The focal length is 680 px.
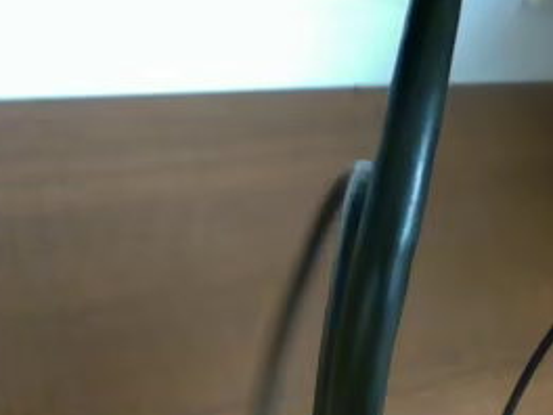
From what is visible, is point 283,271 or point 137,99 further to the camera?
point 137,99

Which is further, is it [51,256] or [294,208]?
[294,208]

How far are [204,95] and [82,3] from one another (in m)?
0.18

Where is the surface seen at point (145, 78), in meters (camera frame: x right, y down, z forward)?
(-0.139, -0.138, 0.763)

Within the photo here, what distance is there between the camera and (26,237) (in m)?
0.62

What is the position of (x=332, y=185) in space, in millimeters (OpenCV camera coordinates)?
(63, -24, 757)

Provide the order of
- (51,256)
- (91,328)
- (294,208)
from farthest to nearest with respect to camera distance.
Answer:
(294,208)
(51,256)
(91,328)

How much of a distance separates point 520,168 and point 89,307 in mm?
568

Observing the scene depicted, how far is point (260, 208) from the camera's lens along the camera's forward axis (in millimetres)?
710

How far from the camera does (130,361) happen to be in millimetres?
565

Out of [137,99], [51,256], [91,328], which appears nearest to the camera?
[91,328]

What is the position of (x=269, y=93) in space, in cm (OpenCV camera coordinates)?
(-0.6, -13.7, 83.4)

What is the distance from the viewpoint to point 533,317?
0.70 m

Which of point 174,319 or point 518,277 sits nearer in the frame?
point 174,319

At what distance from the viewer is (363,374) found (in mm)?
79

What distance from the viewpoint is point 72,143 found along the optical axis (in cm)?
70.4

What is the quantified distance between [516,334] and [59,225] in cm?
45.9

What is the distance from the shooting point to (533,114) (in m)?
0.96

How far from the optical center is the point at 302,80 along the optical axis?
2.781 ft

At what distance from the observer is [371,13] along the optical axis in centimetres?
80.1

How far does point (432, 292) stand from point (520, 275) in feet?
0.40

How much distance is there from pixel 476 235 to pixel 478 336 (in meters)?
0.14

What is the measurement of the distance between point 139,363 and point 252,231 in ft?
0.59
